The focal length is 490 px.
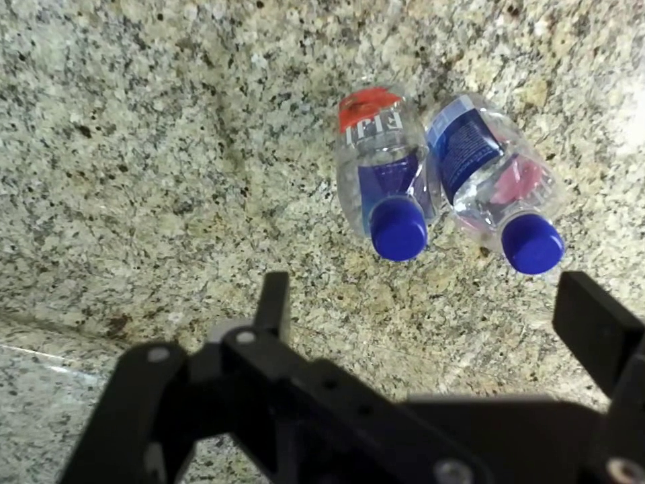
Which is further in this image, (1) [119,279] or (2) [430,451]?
(1) [119,279]

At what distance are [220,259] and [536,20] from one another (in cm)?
34.6

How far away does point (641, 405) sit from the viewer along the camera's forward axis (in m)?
0.085

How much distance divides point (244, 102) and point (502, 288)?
0.322 meters

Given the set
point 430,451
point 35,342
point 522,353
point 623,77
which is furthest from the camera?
point 522,353

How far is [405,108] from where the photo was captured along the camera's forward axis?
34.0cm

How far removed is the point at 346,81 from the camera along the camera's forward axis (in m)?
0.394

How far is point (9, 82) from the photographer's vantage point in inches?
15.66

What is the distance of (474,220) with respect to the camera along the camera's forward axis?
314mm

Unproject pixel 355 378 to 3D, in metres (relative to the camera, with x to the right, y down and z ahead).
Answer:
(0.006, 0.026, 0.094)

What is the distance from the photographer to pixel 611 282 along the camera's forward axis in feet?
1.672

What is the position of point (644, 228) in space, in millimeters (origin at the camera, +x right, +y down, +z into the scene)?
(313, -13, 471)

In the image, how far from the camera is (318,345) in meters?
0.536

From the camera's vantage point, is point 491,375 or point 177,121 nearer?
point 177,121

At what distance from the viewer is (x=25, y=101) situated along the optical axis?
1.335ft

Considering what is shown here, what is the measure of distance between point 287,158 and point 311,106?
5.1cm

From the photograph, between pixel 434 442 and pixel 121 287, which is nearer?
pixel 434 442

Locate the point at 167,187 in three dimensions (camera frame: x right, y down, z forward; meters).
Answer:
(-0.140, -0.050, 0.450)

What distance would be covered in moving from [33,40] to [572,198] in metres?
0.471

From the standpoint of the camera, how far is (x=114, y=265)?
1.648ft

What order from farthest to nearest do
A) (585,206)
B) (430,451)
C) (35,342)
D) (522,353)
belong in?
(522,353), (585,206), (35,342), (430,451)

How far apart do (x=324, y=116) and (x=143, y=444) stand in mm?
356

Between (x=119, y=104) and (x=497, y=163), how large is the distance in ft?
0.986
